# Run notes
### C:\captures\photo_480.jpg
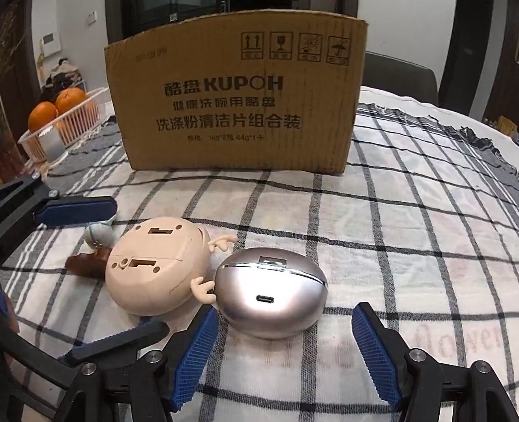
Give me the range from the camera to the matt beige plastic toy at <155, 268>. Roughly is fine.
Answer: 0.12 metres
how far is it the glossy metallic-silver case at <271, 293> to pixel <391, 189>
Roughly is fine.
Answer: 0.17 metres
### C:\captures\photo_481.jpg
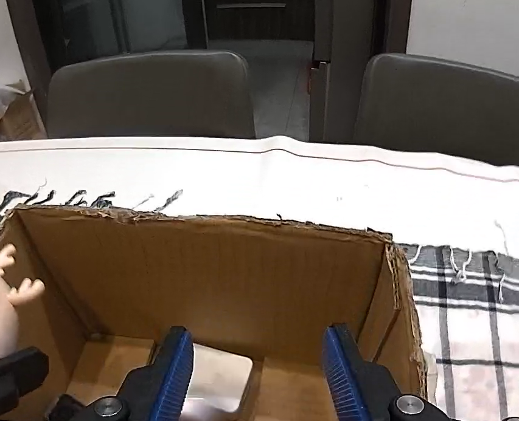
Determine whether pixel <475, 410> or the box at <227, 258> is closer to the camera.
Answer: The box at <227, 258>
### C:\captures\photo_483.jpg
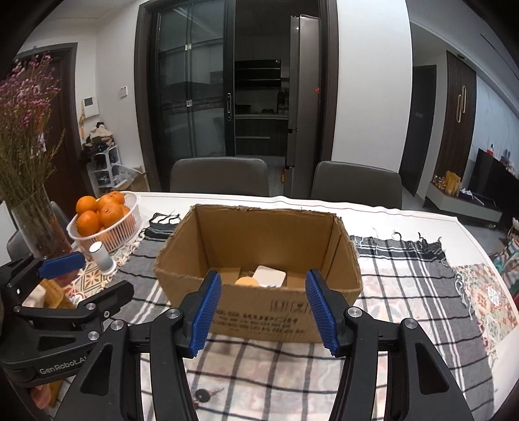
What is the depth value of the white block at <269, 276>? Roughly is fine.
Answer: 0.35 metres
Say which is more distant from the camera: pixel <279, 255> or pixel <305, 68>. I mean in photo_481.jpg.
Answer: Pixel <305, 68>
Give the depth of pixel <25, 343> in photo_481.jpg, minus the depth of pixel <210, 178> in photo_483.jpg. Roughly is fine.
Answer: -0.47 metres
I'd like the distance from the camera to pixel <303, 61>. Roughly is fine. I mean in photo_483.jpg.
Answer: 1.13 metres
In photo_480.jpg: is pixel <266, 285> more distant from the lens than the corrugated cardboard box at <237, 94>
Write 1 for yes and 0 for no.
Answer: 0
